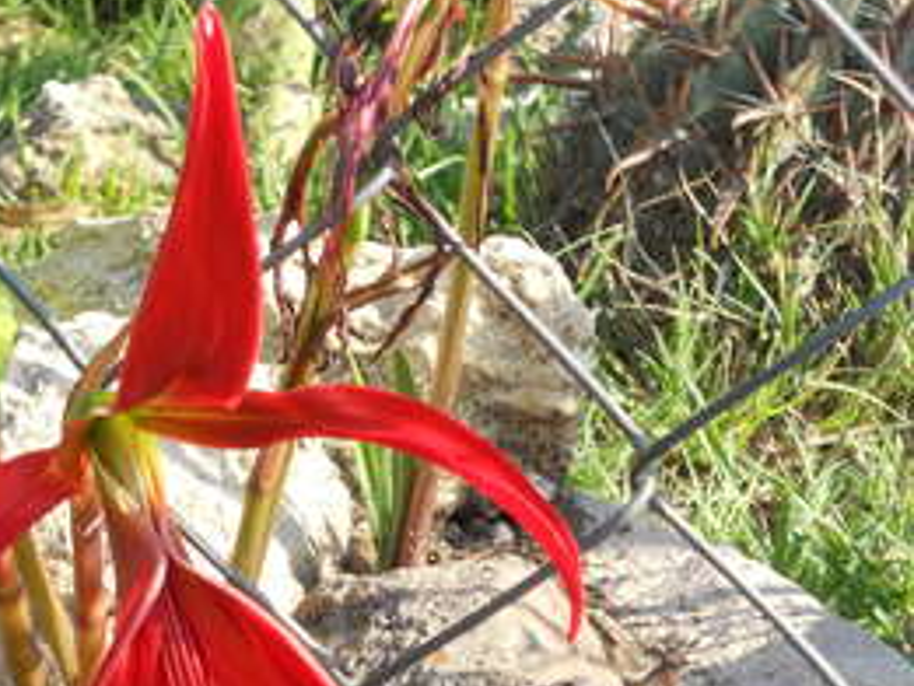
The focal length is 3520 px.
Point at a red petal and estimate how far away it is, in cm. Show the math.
Pixel: (393, 435)
Opposite edges: (152, 404), (569, 526)
Span in the image = sqrt((569 - 152)**2 + (526 - 404)**2) = 434 px
Real span ~ 6.6 cm
Depth = focal length * real span / span in the image = 3520 * 6.6 / 434 = 53.5 cm
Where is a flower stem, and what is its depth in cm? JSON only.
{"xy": [29, 628], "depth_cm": 65.1}
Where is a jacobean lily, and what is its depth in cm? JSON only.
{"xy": [155, 572], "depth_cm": 55.0}
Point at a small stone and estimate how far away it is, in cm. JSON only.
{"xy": [82, 148], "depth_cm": 119.1}
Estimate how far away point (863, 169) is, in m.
1.063
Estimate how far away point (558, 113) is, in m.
1.178
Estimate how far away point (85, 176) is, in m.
1.189
